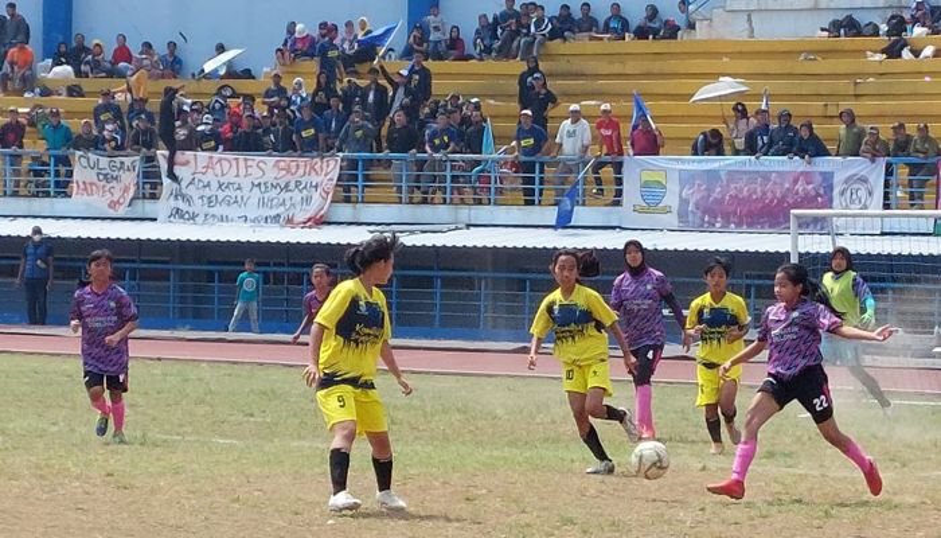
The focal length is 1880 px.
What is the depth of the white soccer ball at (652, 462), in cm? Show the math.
Edges: (650, 440), (650, 479)
Physical span ≈ 27.3 cm
Apparent span = 479 − 440 = 39 px
Distance from the camera = focal length × physical span ÷ apparent span = 1880 × 27.3 ÷ 39 = 1316.0 cm
